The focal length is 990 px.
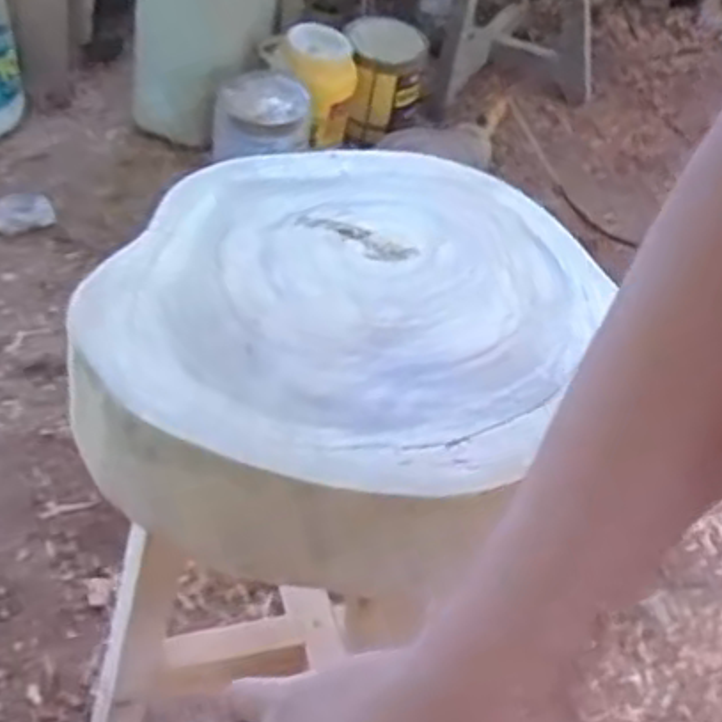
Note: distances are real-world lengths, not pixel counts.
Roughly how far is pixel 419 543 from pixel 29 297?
1.076m

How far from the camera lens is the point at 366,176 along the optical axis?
823 millimetres

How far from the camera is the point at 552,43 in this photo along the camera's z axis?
2366mm

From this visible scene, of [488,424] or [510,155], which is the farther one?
[510,155]

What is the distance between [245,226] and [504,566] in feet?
1.558

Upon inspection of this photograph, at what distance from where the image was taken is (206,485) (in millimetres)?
609

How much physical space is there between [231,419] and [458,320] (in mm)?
187

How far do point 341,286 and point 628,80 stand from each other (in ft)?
6.269

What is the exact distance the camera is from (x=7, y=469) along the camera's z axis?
1272 millimetres

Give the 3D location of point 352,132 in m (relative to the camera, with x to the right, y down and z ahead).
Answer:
(-0.017, -0.440, 1.897)

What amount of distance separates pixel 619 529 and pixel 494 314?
0.404 metres

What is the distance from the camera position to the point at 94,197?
1713 mm

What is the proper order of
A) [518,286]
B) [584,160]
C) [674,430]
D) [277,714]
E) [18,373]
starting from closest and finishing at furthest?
1. [674,430]
2. [277,714]
3. [518,286]
4. [18,373]
5. [584,160]

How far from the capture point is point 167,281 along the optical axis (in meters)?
0.695

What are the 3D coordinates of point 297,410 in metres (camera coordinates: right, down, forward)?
(-0.040, 0.031, 0.624)

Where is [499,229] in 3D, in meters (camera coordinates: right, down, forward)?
(0.112, -0.106, 0.793)

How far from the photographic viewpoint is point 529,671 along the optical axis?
0.330 meters

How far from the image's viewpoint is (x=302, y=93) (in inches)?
67.96

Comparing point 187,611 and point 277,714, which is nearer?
point 277,714

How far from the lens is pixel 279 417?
61.9cm

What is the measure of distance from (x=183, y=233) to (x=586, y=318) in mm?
304

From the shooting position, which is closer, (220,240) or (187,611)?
(220,240)

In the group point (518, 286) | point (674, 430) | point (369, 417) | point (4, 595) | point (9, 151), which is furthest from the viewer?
point (9, 151)
